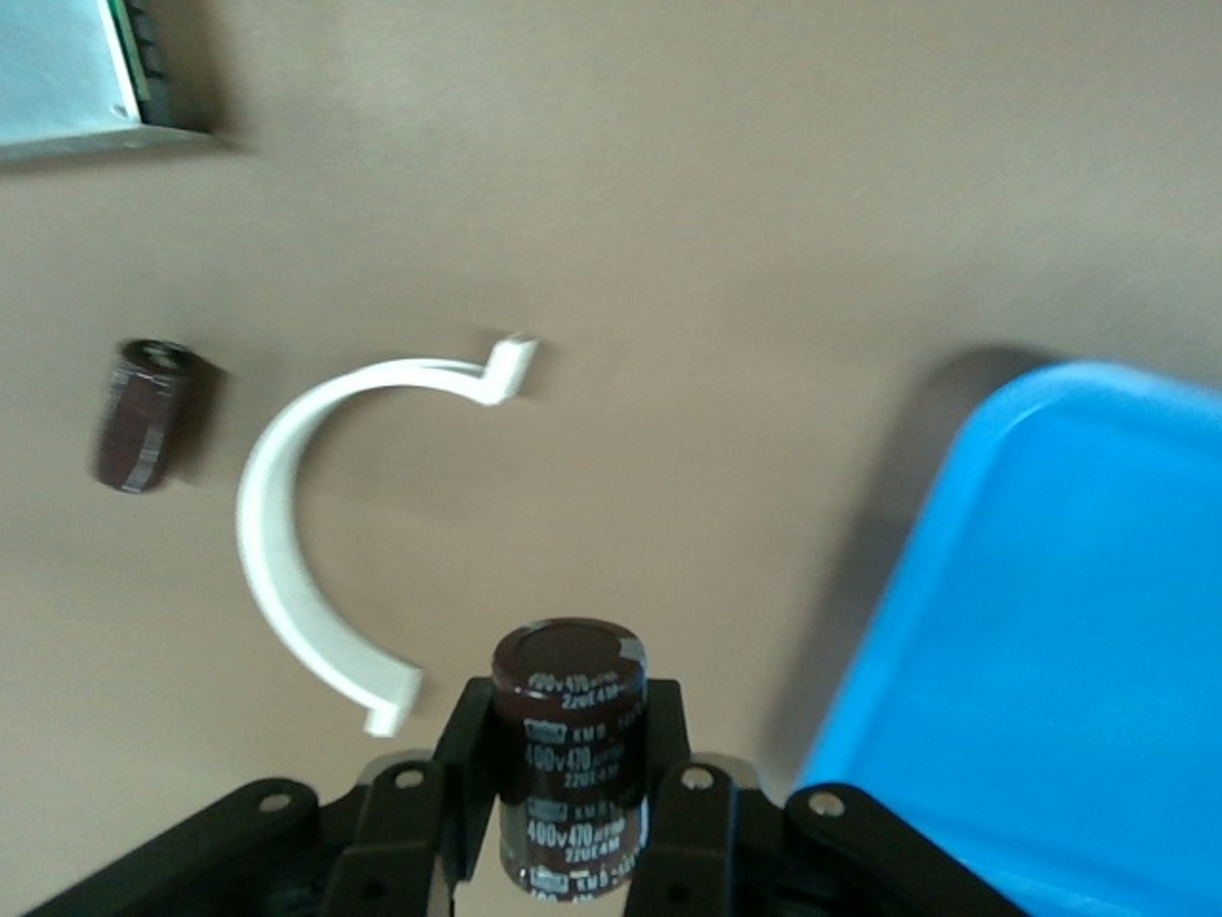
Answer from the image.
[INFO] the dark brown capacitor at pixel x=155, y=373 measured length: 67 mm
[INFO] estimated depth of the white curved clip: 341 mm
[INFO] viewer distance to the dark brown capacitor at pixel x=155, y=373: 298 mm
